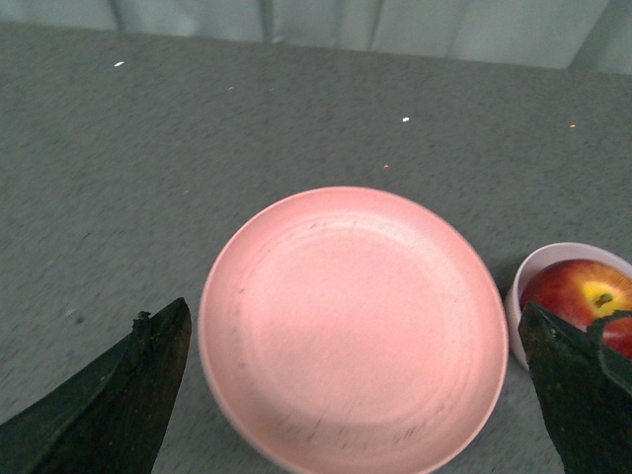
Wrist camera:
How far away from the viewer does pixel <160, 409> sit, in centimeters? about 8.5 centimeters
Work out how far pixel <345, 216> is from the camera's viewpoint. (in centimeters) about 35.1 centimeters
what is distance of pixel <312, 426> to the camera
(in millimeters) about 269 millimeters
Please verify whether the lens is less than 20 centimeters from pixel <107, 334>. no
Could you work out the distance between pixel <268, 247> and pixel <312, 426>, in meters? about 0.142 meters
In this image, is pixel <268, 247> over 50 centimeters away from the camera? no
